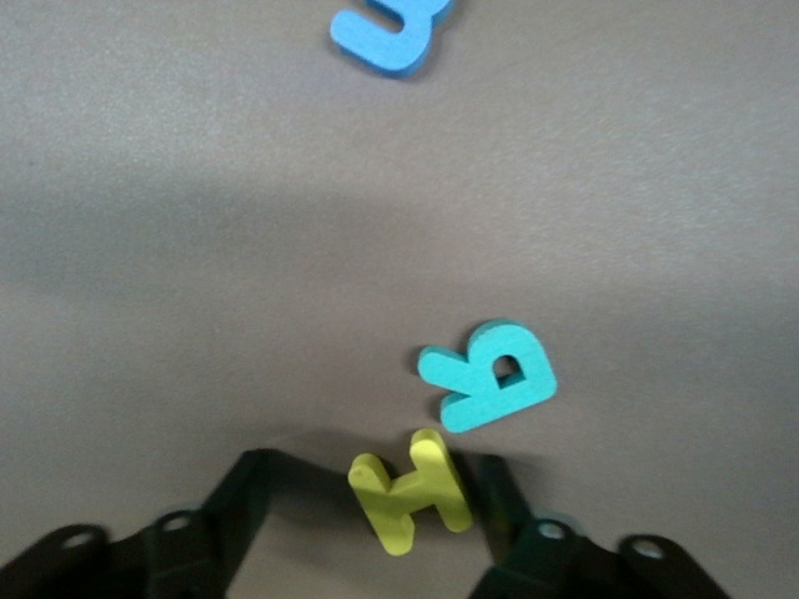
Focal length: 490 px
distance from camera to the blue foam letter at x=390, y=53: 122 millimeters.
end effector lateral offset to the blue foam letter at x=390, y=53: Right 7 millimeters.
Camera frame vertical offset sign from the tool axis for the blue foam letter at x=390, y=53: Up.
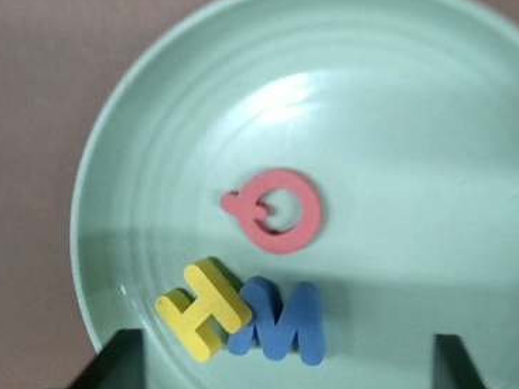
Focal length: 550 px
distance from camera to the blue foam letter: 215 millimeters.
